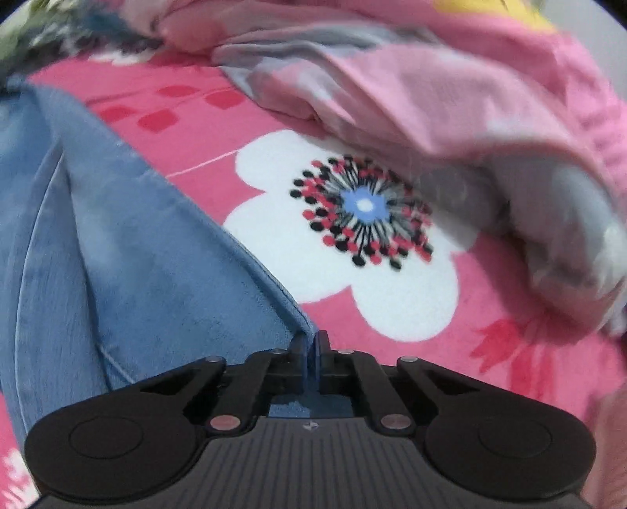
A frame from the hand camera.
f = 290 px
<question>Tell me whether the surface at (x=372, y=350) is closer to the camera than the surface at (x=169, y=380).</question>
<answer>no</answer>
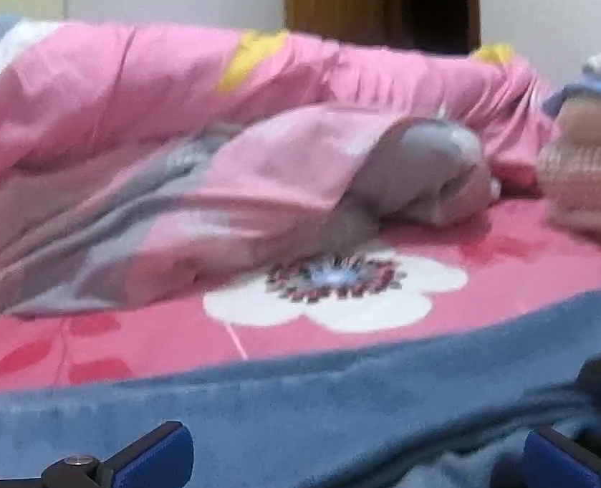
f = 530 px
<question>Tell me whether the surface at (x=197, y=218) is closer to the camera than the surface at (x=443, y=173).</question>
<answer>yes</answer>
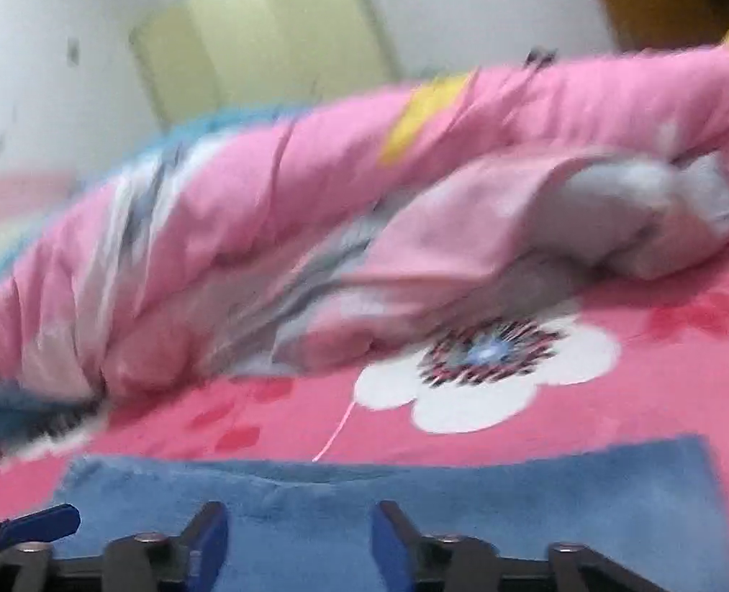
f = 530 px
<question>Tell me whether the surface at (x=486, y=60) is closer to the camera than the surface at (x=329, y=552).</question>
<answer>no</answer>
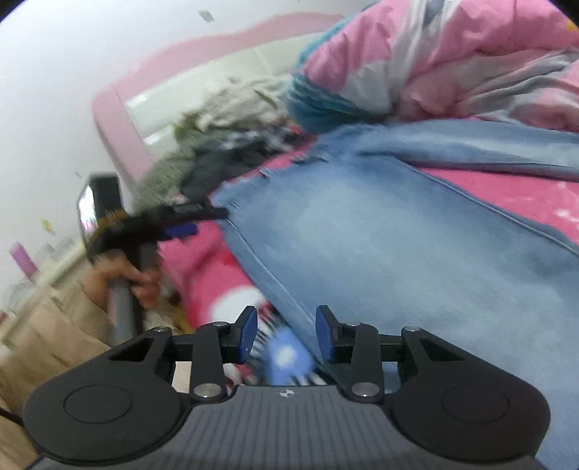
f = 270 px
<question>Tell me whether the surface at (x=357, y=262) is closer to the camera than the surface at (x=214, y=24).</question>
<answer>yes</answer>
